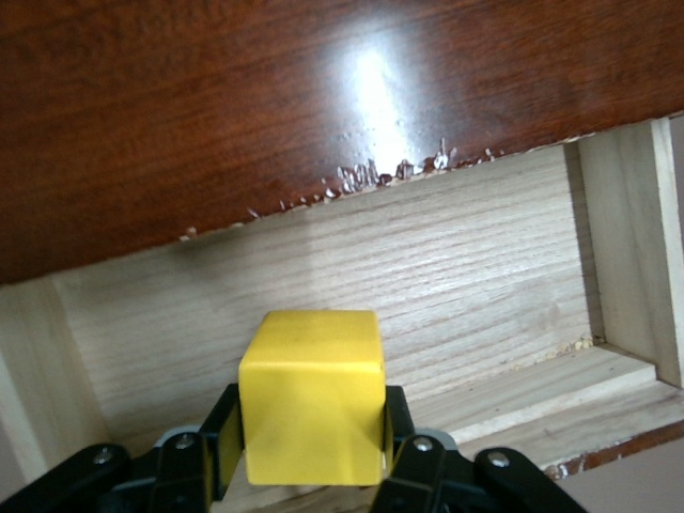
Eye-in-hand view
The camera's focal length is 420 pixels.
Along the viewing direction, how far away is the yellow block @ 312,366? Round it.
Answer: 14 centimetres.
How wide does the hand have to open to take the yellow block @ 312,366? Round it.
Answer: 5 centimetres.
